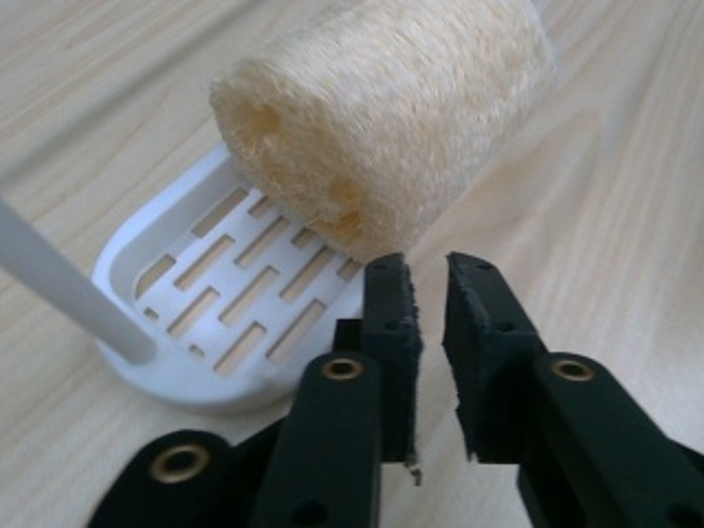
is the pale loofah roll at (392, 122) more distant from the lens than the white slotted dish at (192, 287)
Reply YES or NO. NO.
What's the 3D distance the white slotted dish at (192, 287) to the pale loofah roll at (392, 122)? 7.9 centimetres.
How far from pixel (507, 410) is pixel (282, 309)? 8.0 centimetres.
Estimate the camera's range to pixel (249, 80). 10.9 centimetres.
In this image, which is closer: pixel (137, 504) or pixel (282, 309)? Pixel (137, 504).
